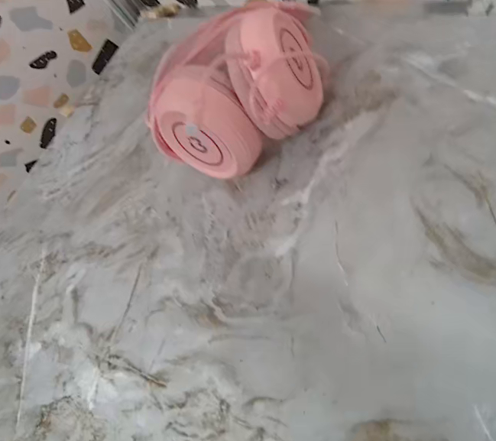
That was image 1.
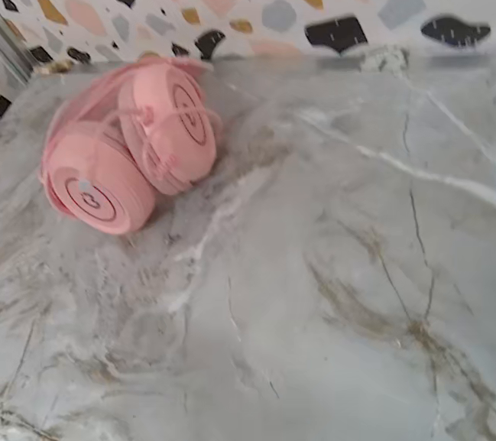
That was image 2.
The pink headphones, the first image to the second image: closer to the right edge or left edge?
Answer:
left edge
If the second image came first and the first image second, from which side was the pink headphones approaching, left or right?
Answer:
left
